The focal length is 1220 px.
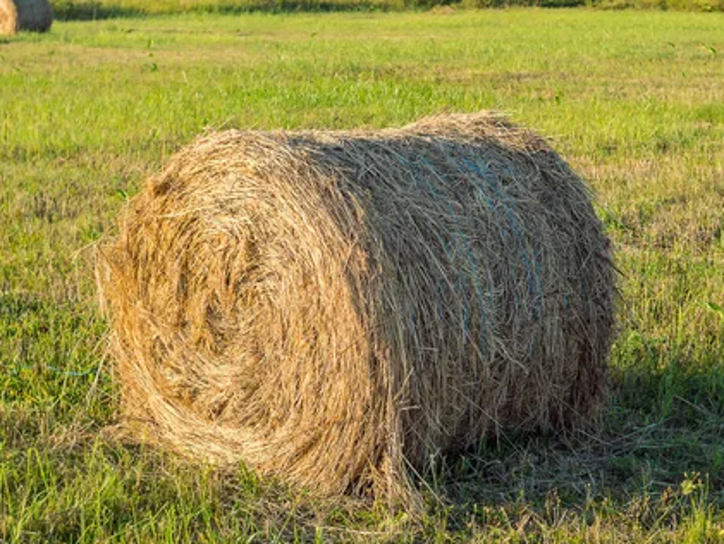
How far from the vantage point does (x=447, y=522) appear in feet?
14.2

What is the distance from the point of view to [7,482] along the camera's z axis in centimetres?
444

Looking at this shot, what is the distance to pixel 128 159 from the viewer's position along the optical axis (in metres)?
11.0

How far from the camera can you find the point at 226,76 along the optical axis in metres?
17.6

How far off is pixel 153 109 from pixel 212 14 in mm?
27252

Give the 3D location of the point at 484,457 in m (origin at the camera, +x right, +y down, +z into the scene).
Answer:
(0.49, 0.74, 4.87)

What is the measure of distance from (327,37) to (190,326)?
2400cm

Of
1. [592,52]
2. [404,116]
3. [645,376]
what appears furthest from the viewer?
[592,52]

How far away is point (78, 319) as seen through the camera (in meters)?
6.50

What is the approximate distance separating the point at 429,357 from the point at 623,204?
16.5 ft

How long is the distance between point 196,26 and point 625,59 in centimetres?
1453

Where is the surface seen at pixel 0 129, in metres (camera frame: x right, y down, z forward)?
(-3.68, -1.45, 12.56)

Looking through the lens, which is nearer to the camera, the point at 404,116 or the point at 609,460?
the point at 609,460

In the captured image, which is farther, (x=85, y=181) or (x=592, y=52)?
(x=592, y=52)

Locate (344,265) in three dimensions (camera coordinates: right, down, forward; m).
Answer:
(-0.06, -0.02, 4.26)

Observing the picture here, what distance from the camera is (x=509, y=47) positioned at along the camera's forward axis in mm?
24329

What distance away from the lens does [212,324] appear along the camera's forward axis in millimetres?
4860

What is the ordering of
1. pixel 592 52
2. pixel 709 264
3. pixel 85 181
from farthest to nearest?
pixel 592 52 > pixel 85 181 > pixel 709 264

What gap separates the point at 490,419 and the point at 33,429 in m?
1.88

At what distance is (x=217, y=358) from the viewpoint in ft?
15.9

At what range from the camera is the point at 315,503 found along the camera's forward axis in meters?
4.41

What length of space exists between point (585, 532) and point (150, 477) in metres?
1.62

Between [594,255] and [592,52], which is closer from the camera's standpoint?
[594,255]
